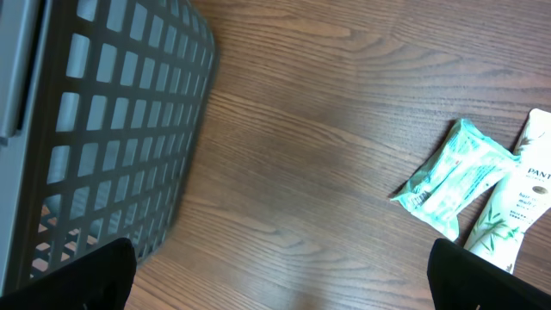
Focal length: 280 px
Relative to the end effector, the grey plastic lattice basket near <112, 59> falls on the left.
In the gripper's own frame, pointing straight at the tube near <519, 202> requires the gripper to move down.
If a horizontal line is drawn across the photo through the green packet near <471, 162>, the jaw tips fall below it.
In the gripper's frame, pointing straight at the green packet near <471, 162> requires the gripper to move down.
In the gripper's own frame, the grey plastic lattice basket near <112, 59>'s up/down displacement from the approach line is 0.047m up.
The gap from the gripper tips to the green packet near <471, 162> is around 0.307m.
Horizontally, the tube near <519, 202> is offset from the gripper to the right.
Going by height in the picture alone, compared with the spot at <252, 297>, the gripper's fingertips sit higher.
